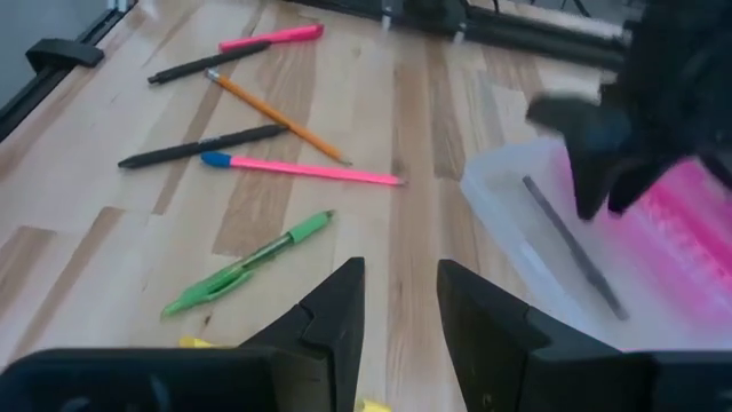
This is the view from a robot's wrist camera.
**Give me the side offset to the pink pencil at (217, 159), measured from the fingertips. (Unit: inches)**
left by 5.4 inches

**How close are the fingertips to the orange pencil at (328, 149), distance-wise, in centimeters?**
25.8 centimeters

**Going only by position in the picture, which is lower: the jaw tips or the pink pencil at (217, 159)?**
the jaw tips

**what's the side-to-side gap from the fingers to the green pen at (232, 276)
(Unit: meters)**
left by 0.104 meters

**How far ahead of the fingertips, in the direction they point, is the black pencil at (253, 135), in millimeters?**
248 millimeters

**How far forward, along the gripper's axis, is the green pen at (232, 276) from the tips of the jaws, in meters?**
0.129 meters

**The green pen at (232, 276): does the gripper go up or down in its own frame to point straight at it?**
down

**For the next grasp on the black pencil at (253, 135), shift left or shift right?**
left

